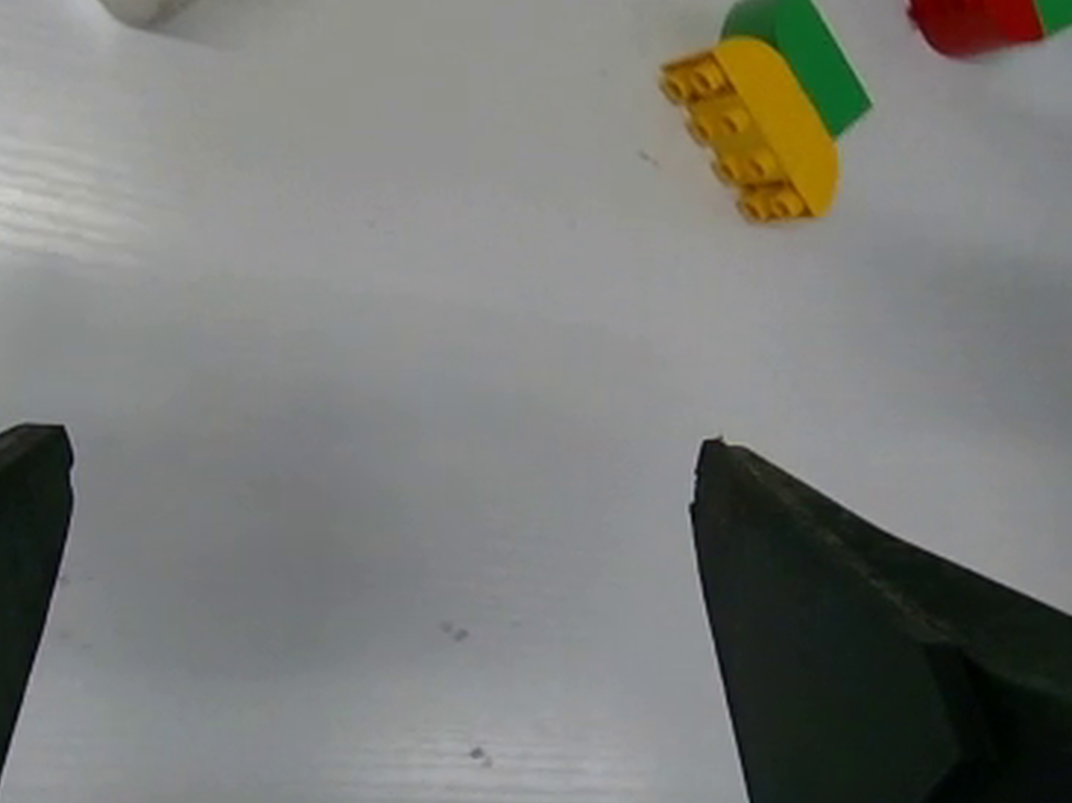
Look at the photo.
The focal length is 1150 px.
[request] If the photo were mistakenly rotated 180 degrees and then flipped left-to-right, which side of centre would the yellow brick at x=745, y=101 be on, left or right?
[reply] right
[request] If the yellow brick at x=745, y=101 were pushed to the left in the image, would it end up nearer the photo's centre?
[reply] yes
